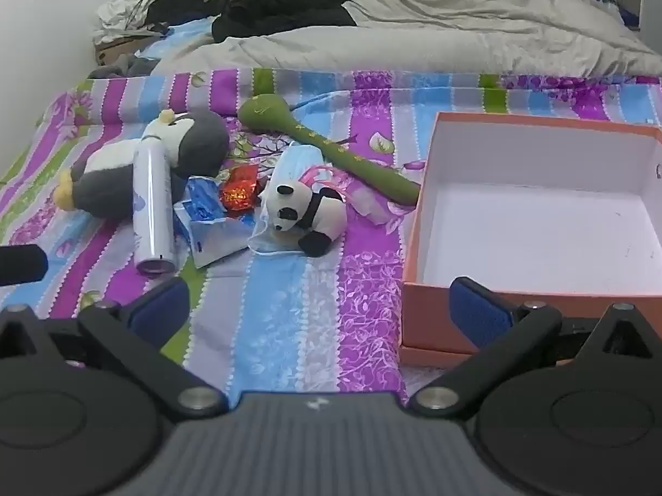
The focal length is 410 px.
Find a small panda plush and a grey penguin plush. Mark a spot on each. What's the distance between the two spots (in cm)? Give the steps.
Small panda plush: pixel (293, 205), depth ~ 48.1 cm
Grey penguin plush: pixel (99, 183), depth ~ 56.7 cm
Gap in the image plane ~ 31.2 cm
Depth gap = 56.7 - 48.1 = 8.6 cm
Distance = sqrt(gap in the image plane**2 + depth gap**2) = sqrt(31.2**2 + 8.6**2) = 32.4 cm
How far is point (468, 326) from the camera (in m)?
0.12
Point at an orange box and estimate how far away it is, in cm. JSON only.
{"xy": [581, 217], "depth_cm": 45.9}
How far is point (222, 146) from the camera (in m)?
0.69
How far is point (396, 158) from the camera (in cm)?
64.2
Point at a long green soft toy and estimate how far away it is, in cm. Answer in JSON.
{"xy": [263, 113], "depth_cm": 76.3}
